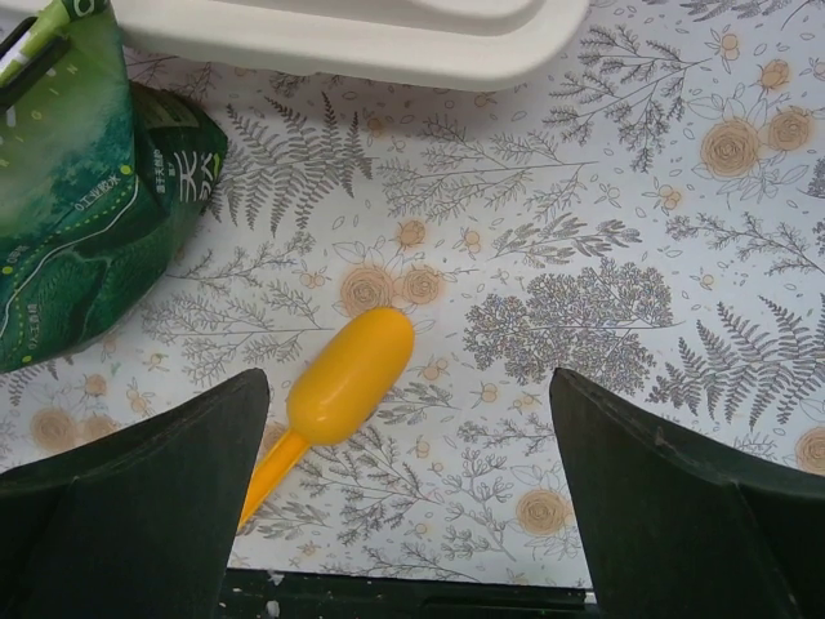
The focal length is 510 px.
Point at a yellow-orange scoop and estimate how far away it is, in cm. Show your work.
Location: (353, 373)
Edges: (290, 393), (344, 439)
Size in pixels = √((344 - 290)² + (439 - 393)²) = 71 px
Physical size ≈ 5.2 cm
Depth = focal length · physical size / size in pixels = 510 · 5.2 / 71 = 37.4 cm
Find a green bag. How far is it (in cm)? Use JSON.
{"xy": [110, 160], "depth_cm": 26.3}
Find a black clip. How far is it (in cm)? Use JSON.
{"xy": [58, 45], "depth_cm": 21.3}
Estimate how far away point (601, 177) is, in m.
0.363
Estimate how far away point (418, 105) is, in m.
0.365
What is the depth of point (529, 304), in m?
0.379
